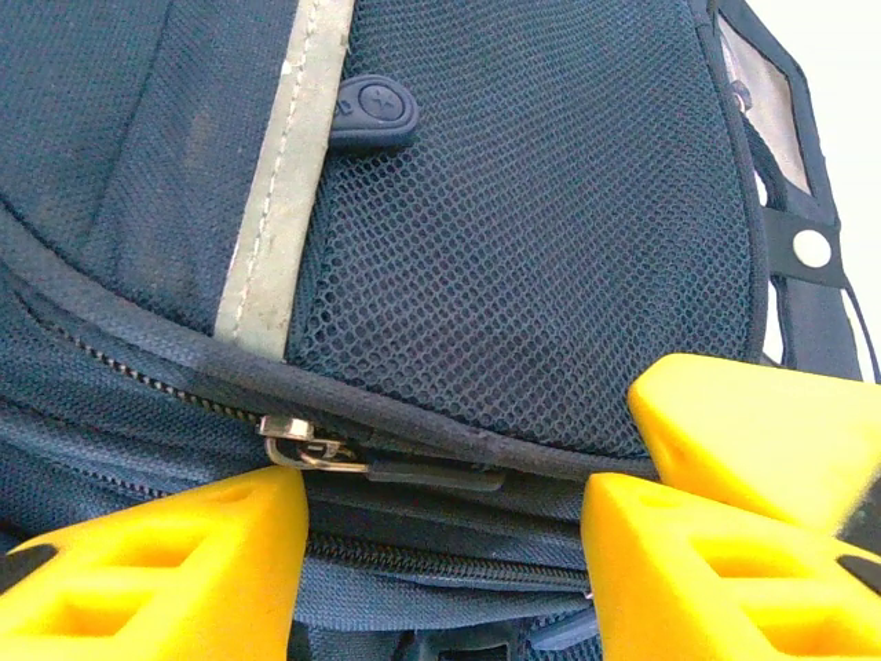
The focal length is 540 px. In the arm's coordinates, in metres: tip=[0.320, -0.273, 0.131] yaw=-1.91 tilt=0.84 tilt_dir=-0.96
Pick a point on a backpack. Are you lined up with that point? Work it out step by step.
Backpack: pixel (463, 413)
Going straight down, the gripper lands at: (443, 496)
Gap right in the picture ≈ -0.002 m
Gap up in the picture ≈ 0.014 m
Picture right, in the arm's axes = (cos(yaw), sin(yaw)) = (cos(-1.91), sin(-1.91)) = (-0.333, -0.943)
Picture up, in the arm's axes = (-sin(yaw), cos(yaw)) = (0.943, -0.333)
Move = gap right × picture right + gap up × picture up = -0.002 × (-0.333, -0.943) + 0.014 × (0.943, -0.333) = (0.014, -0.003) m
New position = tip + move = (0.320, -0.273) + (0.014, -0.003) = (0.334, -0.276) m
Length of the move = √(0.014² + (-0.003)²) = 0.014 m
Lined up (within 0.02 m)? 0.014 < 0.02, so yes
